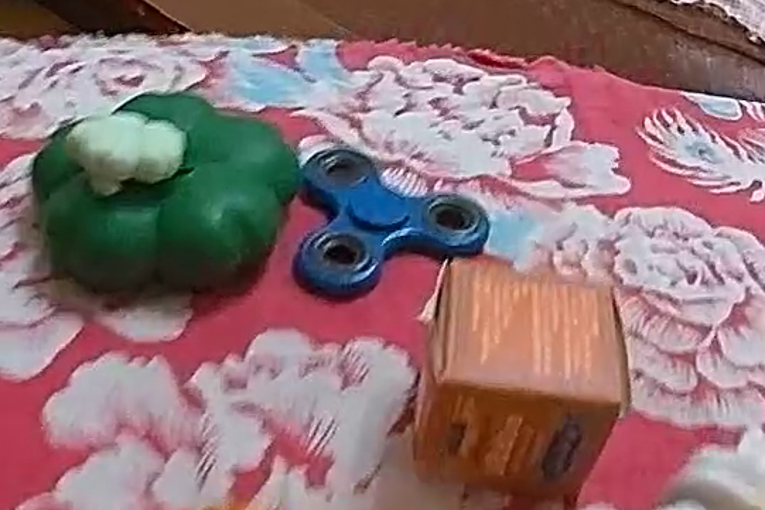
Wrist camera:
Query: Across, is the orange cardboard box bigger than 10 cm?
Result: No.
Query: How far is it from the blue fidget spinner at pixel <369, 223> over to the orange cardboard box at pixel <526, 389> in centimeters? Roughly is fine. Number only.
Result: 11
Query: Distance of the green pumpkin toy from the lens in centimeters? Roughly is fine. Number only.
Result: 27
